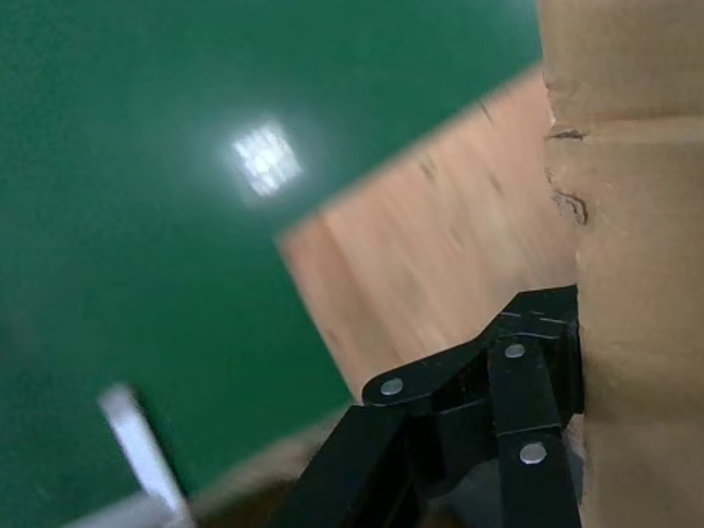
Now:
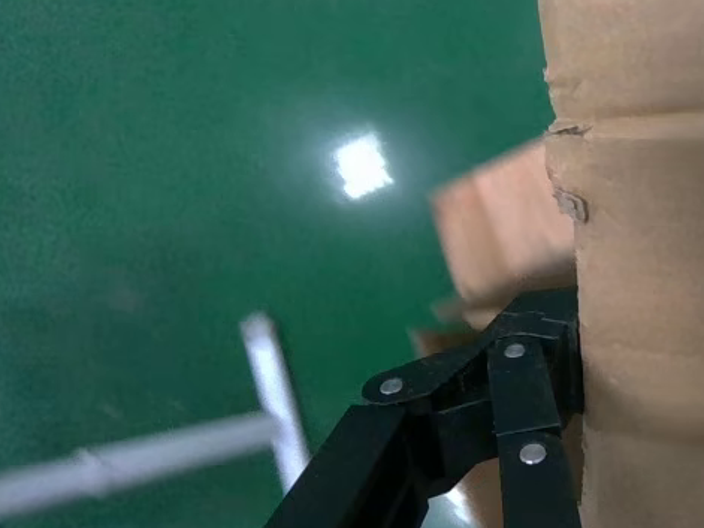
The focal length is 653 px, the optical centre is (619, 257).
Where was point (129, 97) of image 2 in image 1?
out of view
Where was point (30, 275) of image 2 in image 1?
out of view
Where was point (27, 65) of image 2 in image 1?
out of view
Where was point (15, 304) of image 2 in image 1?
out of view
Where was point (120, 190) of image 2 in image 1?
out of view
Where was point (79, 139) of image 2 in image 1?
out of view
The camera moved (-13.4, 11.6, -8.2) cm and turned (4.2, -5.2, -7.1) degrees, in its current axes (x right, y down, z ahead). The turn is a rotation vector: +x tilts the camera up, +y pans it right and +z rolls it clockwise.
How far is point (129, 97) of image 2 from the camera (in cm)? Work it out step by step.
Same point in image 1: out of view, so can't triangulate
Depth by eye: about 76.2 cm
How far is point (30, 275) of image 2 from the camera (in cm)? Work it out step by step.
Same point in image 1: out of view, so can't triangulate
Depth by eye: about 81.0 cm
